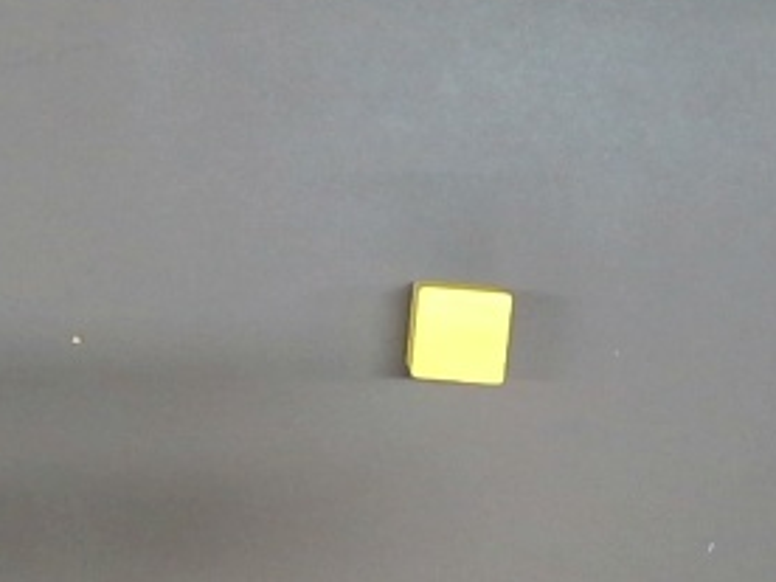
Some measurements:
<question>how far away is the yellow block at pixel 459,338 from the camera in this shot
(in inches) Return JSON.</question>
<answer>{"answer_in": 22.8}</answer>
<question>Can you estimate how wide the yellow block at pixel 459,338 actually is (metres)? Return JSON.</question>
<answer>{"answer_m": 0.054}</answer>
